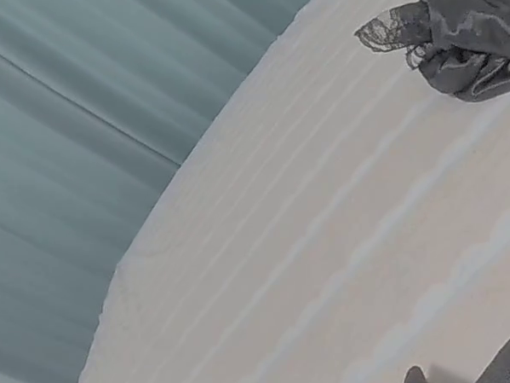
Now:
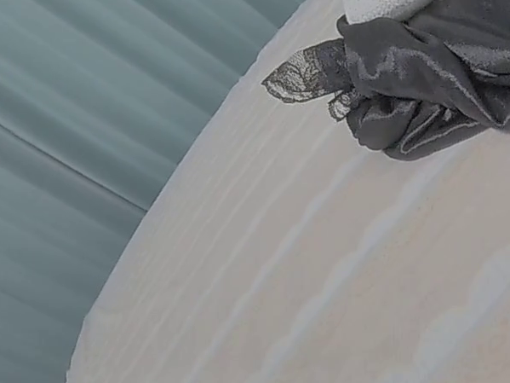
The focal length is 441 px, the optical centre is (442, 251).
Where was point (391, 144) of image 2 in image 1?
[462, 88]
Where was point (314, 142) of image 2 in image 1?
[381, 88]
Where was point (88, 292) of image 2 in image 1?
[117, 242]
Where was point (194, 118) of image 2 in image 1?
[224, 73]
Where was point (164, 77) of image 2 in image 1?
[199, 34]
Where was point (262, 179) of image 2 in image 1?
[325, 122]
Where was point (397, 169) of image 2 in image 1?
[465, 108]
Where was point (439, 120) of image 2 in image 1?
[504, 70]
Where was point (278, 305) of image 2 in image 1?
[359, 217]
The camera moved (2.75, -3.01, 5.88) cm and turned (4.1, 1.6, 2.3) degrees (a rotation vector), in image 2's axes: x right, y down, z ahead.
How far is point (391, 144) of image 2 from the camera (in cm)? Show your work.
Match in image 1: (462, 88)
Lens distortion: small
With the camera's turn undone = (462, 88) rotated by (-4.1, -1.6, -2.3) degrees = (444, 123)
Parallax in x = 444 - 391 = 53 px
Pixels from centre = 444 - 442 = 2 px
Depth = (focal length · move right - pixels from centre · move ahead) / parallax = (441 · 2.75 - 2 · 5.88) / 53 = (1212.75 - 11.76) / 53 = 1200.99 / 53 = 22.7 cm
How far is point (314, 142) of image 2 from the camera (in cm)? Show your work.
Match in image 1: (381, 88)
Lens distortion: too large to triangulate
Depth ≈ 33.7 cm
